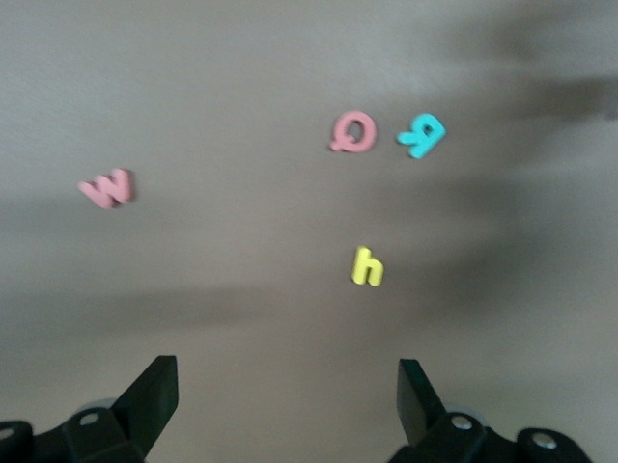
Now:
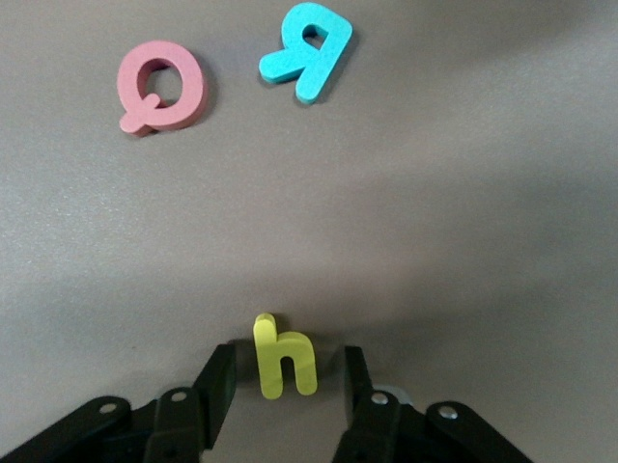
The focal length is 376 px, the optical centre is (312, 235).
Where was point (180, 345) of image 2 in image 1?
[325, 249]
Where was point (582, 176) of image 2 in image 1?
[514, 219]
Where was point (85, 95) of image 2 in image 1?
[318, 125]
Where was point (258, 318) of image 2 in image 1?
[364, 246]
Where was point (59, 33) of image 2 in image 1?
[315, 93]
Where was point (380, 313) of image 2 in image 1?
[414, 256]
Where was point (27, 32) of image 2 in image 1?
[301, 89]
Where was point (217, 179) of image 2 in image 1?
[364, 180]
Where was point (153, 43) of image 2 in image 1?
[357, 112]
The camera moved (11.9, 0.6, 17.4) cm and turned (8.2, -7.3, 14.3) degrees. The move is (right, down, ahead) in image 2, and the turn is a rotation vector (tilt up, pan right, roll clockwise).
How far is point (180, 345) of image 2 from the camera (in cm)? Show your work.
In image 1: (325, 249)
Lens distortion: small
Without the rotation = (325, 249) rotated by (-8.2, 7.3, -14.3) degrees = (384, 294)
Disparity in x = 384 - 180 = 204 px
Pixels from centre = 384 - 312 = 72 px
Depth = (focal length * move right - pixels from centre * move ahead) / disparity = (376 * 11.9 - 72 * 17.4) / 204 = (4474.4 - 1252.8) / 204 = 3221.6 / 204 = 15.8 cm
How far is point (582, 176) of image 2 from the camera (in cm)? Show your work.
In image 1: (514, 219)
Lens distortion: small
Without the rotation = (514, 219) rotated by (-8.2, 7.3, -14.3) degrees = (574, 214)
Disparity in y = 214 - 176 = 38 px
Pixels from centre = 214 - 235 = -21 px
Depth = (focal length * move down - pixels from centre * move ahead) / disparity = (376 * 0.6 - (-21) * 17.4) / 38 = (225.6 - (-365.4)) / 38 = 591 / 38 = 15.6 cm
